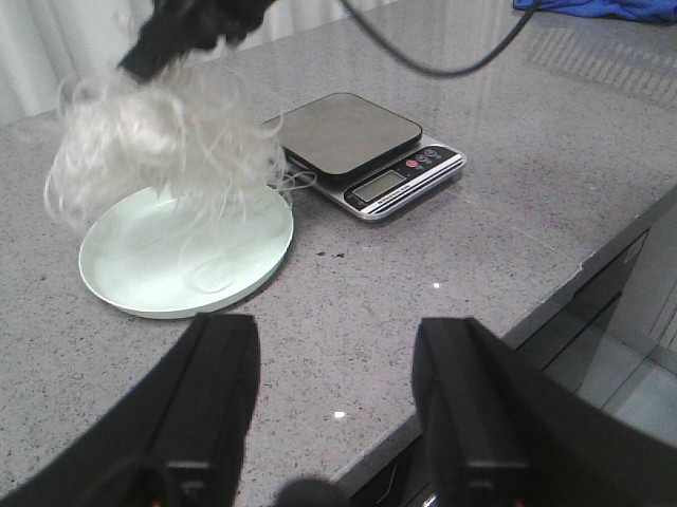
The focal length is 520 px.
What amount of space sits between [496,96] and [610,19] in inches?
14.85

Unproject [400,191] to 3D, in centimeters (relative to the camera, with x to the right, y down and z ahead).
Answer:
(5.8, -3.6, 49.2)

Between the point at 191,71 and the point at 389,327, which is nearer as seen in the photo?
the point at 191,71

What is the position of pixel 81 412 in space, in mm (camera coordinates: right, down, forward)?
(-173, 123, 351)

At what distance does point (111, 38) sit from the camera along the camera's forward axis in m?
0.72

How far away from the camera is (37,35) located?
674 mm

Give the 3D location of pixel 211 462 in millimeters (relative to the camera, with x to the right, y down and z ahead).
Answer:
(-18, 33, 74)

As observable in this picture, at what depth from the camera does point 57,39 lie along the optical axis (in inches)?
27.97

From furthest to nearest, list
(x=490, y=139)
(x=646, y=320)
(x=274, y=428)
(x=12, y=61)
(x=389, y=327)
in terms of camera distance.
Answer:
(x=646, y=320), (x=12, y=61), (x=490, y=139), (x=389, y=327), (x=274, y=428)

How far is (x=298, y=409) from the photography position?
0.34 metres

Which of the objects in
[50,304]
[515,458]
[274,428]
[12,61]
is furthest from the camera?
[12,61]

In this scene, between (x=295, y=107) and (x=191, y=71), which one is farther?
(x=295, y=107)

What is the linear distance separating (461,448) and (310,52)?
81.9 centimetres

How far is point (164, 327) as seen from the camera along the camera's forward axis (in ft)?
1.32

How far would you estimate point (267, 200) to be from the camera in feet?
1.63

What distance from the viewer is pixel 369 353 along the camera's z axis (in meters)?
0.38

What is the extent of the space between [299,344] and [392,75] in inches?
19.27

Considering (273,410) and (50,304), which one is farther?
(50,304)

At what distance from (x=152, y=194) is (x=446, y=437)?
0.47m

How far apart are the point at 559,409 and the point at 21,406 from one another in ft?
1.27

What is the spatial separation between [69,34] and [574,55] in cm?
71.9

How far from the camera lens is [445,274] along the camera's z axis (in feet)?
1.43

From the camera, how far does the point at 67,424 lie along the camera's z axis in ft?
1.13
